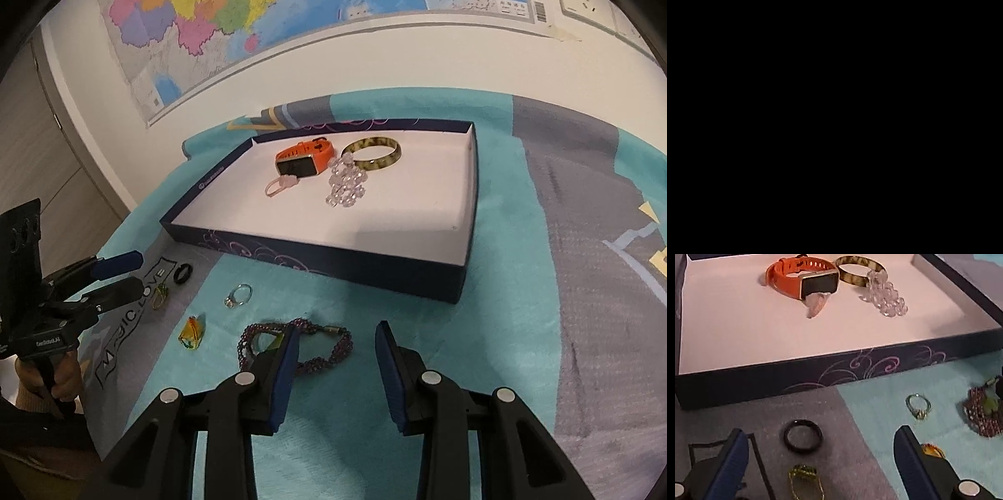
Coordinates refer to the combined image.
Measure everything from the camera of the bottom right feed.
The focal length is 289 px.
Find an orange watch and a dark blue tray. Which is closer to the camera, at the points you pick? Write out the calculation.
Orange watch: pixel (799, 279), depth ≈ 25.1 cm
Dark blue tray: pixel (841, 373), depth ≈ 18.9 cm
Comparison: 18.9 < 25.1
Answer: dark blue tray
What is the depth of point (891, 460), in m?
0.16
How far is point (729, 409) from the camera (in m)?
0.17
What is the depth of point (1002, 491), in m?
0.15
